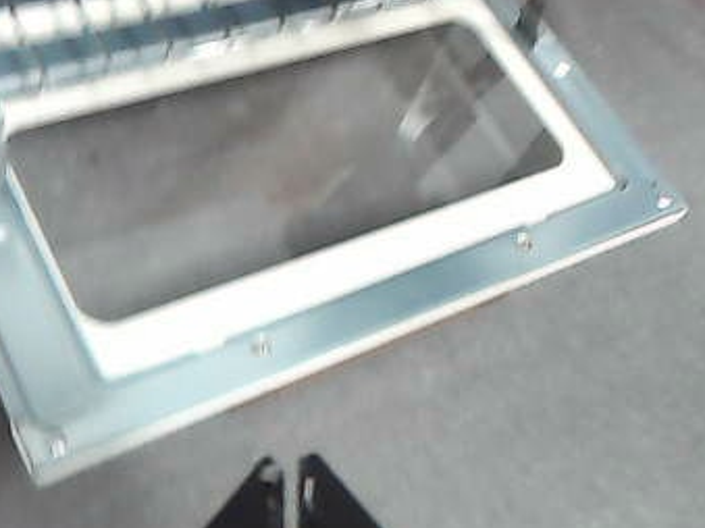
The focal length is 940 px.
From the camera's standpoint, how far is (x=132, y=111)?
1.330 ft

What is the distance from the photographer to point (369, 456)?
362 millimetres

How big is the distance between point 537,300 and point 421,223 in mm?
88

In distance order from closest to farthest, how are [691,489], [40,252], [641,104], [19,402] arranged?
1. [19,402]
2. [40,252]
3. [691,489]
4. [641,104]

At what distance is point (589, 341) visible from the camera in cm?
42.2

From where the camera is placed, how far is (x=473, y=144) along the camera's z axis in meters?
0.458

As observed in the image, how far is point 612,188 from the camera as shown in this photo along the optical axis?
409 mm

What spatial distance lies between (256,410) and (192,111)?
142 mm

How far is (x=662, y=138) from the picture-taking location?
50.2cm

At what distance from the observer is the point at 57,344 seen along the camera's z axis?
29.1 cm

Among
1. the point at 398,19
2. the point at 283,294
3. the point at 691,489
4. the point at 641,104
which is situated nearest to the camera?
the point at 283,294

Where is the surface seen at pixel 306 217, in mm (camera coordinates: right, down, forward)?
(-20, -20, 406)

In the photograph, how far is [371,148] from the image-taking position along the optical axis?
1.432 ft

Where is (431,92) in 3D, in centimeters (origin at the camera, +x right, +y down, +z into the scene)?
(3.9, -8.4, 46.6)

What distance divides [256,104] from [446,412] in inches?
6.38

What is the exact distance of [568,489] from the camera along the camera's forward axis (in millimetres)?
383

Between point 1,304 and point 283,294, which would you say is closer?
point 1,304

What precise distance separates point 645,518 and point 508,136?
0.187m

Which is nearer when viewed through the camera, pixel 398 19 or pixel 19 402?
pixel 19 402

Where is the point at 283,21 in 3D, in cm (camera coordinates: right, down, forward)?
(-3.0, -10.5, 40.6)

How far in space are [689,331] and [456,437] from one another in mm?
135

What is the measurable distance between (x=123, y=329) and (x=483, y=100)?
24.4 centimetres

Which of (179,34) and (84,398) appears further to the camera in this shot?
(179,34)
